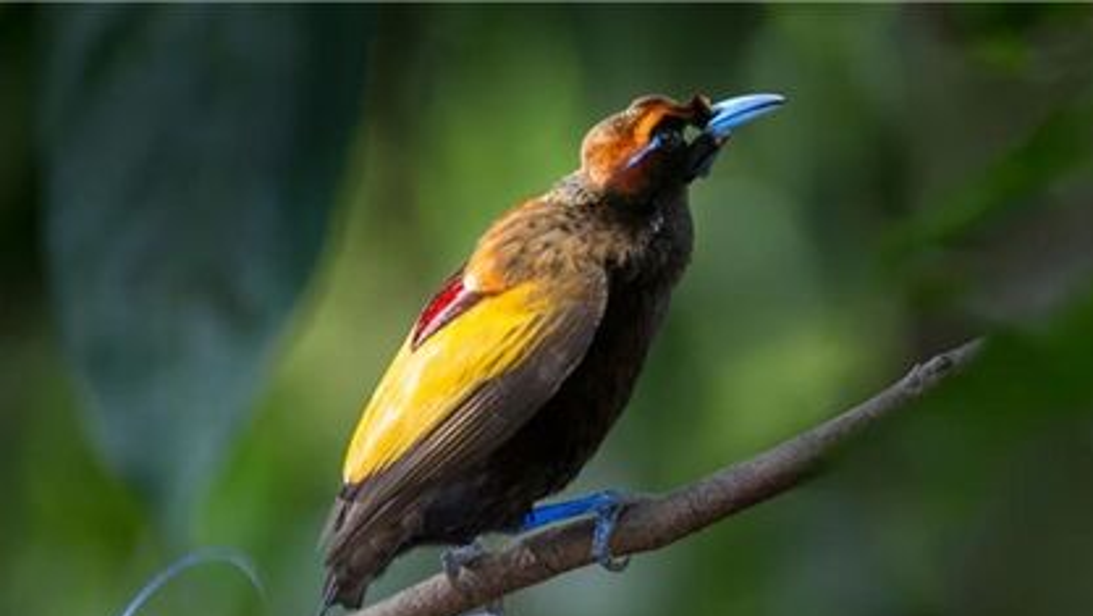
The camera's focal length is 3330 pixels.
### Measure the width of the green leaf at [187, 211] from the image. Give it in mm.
Around 97 mm

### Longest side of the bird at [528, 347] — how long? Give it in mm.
Around 174 mm

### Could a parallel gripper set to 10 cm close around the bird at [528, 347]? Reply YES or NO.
YES

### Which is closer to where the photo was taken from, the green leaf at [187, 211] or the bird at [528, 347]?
The bird

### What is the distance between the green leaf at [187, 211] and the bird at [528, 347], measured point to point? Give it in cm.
Around 28 cm

